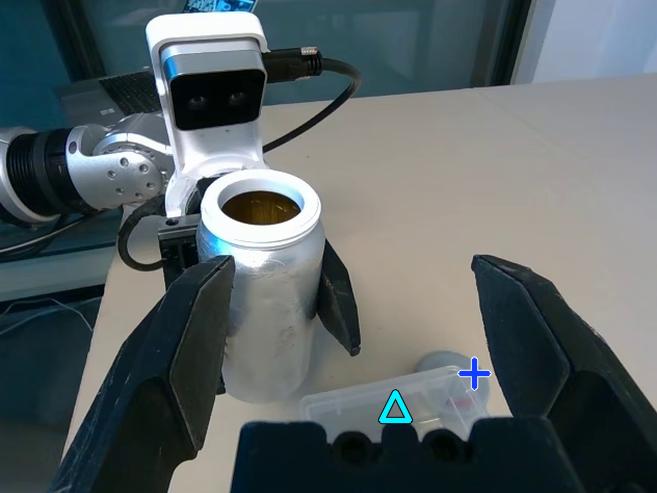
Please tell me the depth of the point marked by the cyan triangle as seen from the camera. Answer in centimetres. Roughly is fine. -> 28 cm
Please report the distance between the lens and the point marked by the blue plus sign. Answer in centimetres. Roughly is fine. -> 30 cm
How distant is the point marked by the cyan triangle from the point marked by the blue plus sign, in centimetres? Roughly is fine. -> 7 cm
